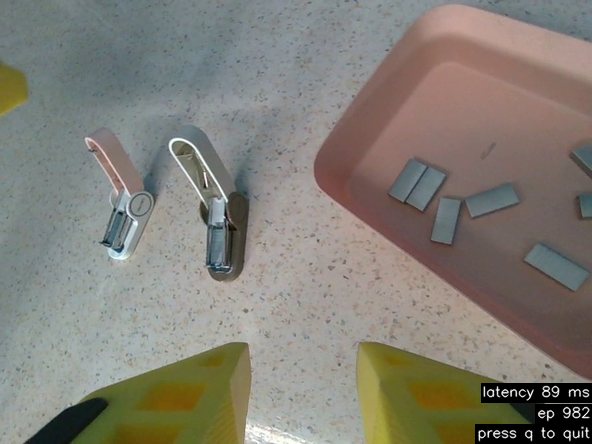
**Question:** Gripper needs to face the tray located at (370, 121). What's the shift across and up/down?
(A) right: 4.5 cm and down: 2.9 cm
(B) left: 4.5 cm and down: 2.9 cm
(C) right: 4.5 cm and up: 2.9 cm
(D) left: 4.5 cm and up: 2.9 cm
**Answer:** C

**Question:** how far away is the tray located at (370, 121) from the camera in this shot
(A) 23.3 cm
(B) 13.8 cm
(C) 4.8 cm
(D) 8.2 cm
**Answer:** A

